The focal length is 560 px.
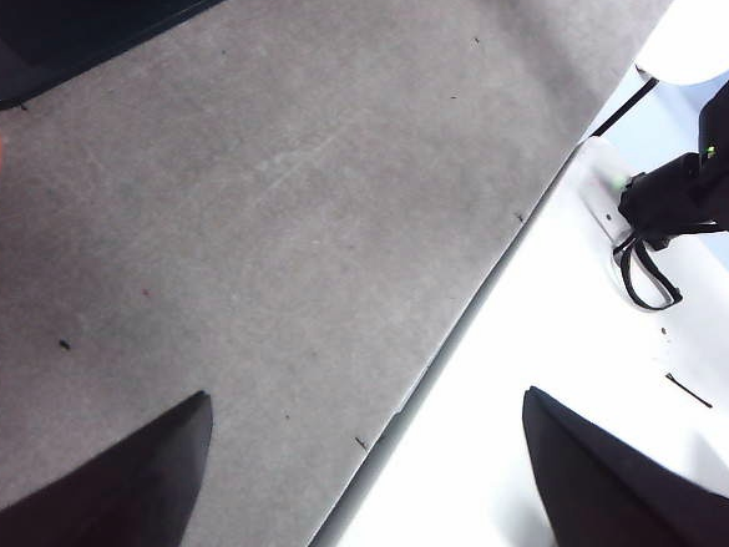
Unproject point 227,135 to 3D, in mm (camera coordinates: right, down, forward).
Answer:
(-81, -82, 335)

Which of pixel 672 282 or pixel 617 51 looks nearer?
pixel 672 282

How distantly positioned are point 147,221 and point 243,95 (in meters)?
0.105

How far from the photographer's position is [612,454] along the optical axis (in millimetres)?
90

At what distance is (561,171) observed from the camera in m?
0.486

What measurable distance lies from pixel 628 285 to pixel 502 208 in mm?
133

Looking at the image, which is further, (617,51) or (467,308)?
(617,51)

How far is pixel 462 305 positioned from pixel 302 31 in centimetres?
21.7

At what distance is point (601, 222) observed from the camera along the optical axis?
1.573 feet

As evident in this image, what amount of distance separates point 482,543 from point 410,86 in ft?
1.029

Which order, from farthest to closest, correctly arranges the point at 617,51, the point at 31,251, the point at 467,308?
the point at 617,51
the point at 467,308
the point at 31,251

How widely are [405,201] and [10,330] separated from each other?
9.43 inches

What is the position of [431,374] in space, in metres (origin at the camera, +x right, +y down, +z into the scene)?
(0.042, 0.064, 0.356)

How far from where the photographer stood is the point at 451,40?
462 millimetres

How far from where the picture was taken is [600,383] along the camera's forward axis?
1.387ft

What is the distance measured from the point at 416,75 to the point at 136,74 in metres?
0.205

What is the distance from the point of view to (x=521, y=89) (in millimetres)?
488

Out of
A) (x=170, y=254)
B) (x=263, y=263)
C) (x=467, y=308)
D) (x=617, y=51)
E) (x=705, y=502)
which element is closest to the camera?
(x=705, y=502)

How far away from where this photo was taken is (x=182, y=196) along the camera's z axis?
1.018 feet

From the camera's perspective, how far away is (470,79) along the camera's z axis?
1.506ft

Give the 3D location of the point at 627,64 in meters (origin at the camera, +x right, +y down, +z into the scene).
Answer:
(0.273, -0.218, 0.587)

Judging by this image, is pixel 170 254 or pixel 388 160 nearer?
pixel 170 254

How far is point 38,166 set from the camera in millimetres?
279
